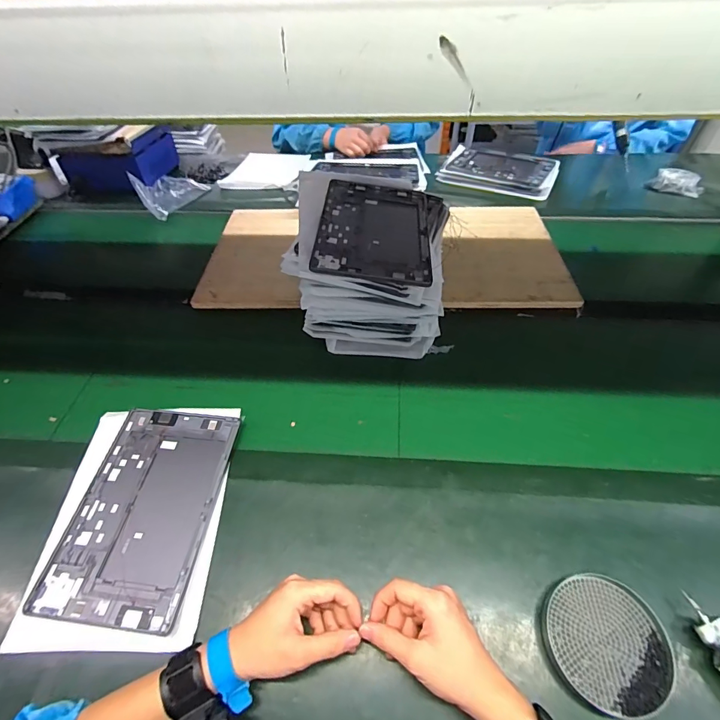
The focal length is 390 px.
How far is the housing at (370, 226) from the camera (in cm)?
61.0
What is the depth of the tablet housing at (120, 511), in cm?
48.8
